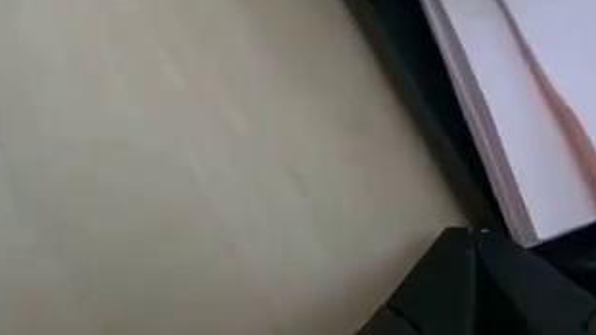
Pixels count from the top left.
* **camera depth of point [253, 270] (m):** 0.102
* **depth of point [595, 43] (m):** 0.113
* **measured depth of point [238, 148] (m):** 0.106
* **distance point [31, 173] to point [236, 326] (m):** 0.037
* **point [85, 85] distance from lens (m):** 0.102
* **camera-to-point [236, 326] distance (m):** 0.100
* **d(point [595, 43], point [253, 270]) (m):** 0.077
